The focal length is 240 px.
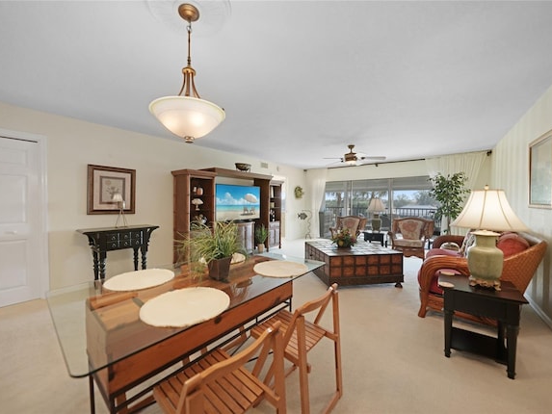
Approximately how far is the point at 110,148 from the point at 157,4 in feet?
8.99

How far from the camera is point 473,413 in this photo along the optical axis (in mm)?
1480

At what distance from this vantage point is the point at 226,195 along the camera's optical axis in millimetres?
4961

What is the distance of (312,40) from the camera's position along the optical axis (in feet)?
5.46

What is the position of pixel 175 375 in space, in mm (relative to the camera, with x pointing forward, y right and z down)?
(1141, -483, 811)

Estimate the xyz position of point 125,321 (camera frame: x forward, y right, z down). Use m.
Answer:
(1.13, -0.72, 0.55)

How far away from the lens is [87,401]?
4.80 ft

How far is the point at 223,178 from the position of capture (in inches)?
205

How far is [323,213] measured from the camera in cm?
785

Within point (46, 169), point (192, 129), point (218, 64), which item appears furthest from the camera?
point (46, 169)

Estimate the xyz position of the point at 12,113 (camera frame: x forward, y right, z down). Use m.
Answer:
(2.59, -2.99, -1.06)

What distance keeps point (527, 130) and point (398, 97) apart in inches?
75.2

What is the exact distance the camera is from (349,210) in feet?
24.2

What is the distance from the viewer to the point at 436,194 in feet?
17.4

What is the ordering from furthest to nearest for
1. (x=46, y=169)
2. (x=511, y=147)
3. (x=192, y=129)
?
(x=511, y=147)
(x=46, y=169)
(x=192, y=129)

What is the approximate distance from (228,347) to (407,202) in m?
6.18

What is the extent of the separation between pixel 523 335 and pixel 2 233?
545cm

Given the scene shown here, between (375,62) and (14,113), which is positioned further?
(14,113)

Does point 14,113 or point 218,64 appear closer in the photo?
point 218,64

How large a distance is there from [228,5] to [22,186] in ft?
10.4

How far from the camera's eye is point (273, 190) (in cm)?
650

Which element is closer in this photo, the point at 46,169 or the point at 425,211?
the point at 46,169

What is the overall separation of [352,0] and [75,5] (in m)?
1.55
